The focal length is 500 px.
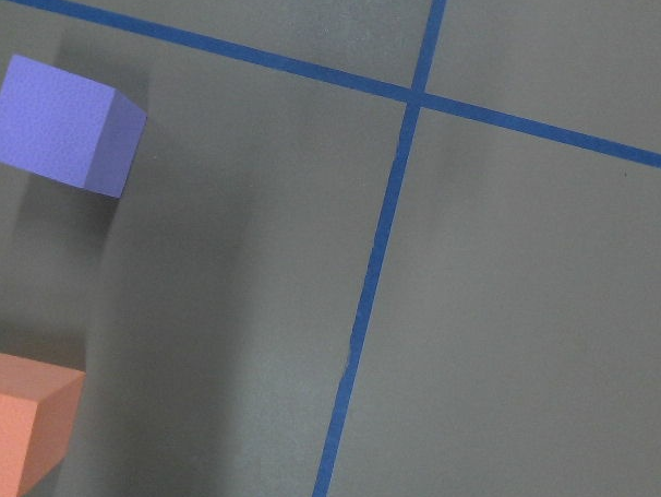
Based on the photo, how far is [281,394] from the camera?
0.355 metres

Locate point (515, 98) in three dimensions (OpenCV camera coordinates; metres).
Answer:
(0.133, -0.108, 0.362)

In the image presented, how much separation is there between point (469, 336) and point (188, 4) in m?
0.305

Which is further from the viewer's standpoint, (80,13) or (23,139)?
(80,13)

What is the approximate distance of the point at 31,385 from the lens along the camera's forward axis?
305 mm

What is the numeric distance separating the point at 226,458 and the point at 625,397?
29.4cm

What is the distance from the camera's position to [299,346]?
1.164 feet

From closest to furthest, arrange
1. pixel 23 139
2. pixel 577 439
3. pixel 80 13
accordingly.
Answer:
pixel 23 139 < pixel 80 13 < pixel 577 439

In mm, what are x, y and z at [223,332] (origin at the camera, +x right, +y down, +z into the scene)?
(-75, 59, 351)

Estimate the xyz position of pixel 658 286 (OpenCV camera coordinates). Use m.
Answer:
(0.242, 0.028, 0.371)

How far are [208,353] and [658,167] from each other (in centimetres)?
35.3

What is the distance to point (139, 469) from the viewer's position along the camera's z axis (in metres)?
0.349

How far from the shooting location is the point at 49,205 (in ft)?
1.124

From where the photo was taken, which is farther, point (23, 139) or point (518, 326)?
point (518, 326)

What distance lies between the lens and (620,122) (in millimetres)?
367

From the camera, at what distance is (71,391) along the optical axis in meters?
0.331

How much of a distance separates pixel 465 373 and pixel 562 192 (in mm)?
148

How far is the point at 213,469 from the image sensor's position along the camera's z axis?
1.157ft

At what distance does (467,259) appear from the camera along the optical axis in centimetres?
36.2

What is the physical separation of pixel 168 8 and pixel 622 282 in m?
0.378

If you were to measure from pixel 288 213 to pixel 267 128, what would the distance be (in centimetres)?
6.1

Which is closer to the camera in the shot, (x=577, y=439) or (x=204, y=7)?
(x=204, y=7)

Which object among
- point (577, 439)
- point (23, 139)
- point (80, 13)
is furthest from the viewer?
point (577, 439)
